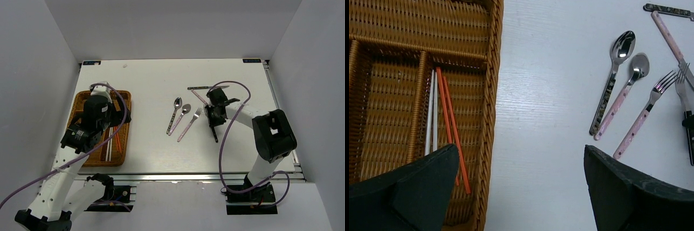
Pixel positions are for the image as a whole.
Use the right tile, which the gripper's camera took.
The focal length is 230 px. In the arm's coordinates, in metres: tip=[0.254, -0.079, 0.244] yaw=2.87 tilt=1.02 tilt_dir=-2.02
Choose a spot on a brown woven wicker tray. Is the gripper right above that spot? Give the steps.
Brown woven wicker tray: pixel (493, 99)
Going straight down, the gripper lands at: (492, 149)
Offset right in the image ≈ -0.001 m
Offset up in the image ≈ 0.070 m
Image right, in the arm's axes = (cos(yaw), sin(yaw)) = (cos(2.87), sin(2.87)) = (-0.963, 0.268)
Image up, in the arm's axes = (-sin(yaw), cos(yaw)) = (-0.268, -0.963)
Move = offset right × image right + offset up × image up = -0.001 × (-0.963, 0.268) + 0.070 × (-0.268, -0.963) = (-0.018, -0.068) m
Target = tip + move = (0.254, -0.079) + (-0.018, -0.068) = (0.236, -0.147) m
Length of the move = √((-0.018)² + (-0.068)²) = 0.070 m
Lined up (within 0.02 m)? 0.070 ≥ 0.02, so no
